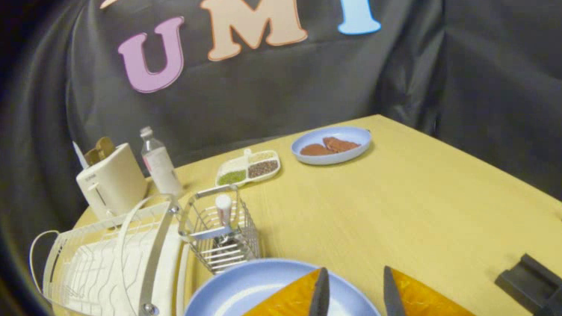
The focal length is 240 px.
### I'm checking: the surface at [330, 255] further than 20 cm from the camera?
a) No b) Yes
b)

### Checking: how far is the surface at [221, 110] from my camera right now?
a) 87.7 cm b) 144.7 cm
a)

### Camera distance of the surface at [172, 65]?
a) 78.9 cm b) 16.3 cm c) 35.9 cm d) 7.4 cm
a)

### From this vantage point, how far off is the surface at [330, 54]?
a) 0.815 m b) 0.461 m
a)

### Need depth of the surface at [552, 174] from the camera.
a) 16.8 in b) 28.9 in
a)

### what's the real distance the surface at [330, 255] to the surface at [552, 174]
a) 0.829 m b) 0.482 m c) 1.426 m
a)

